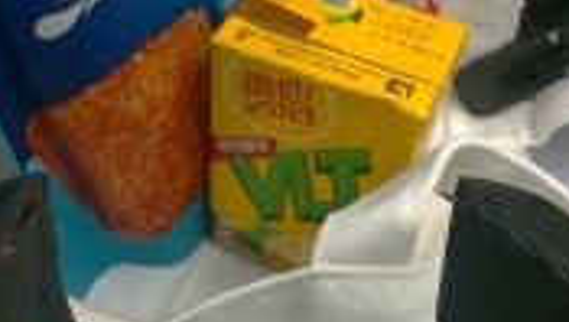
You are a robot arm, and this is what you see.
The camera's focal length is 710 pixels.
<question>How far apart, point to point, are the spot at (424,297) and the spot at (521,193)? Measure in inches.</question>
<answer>approx 3.2 in</answer>
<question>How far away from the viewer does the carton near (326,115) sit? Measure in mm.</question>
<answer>Maybe 203 mm.</answer>
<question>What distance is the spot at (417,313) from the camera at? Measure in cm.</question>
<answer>Close to 17.9 cm.</answer>
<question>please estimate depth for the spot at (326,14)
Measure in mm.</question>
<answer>Close to 208 mm.</answer>
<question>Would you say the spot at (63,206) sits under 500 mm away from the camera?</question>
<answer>yes</answer>
